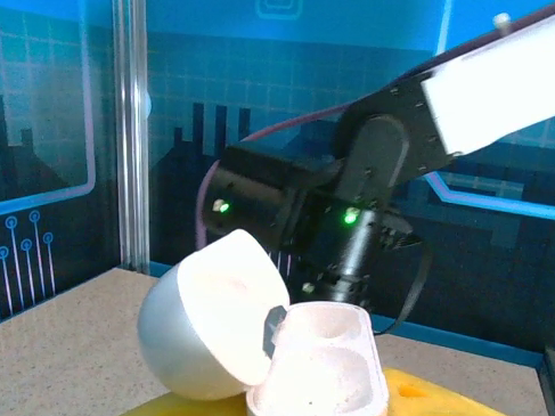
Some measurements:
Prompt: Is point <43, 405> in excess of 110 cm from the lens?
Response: Nope.

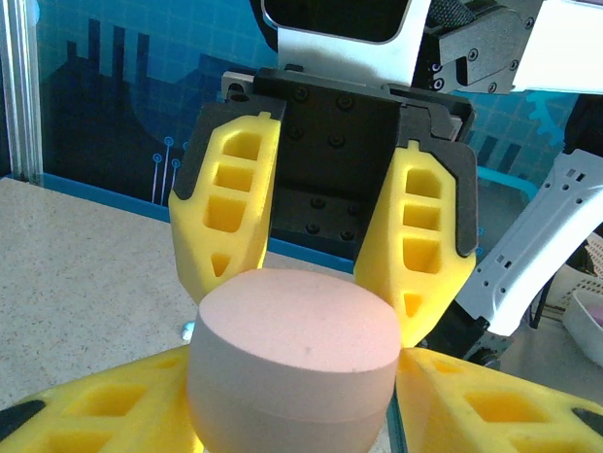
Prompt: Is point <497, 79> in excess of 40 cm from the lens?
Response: Nope.

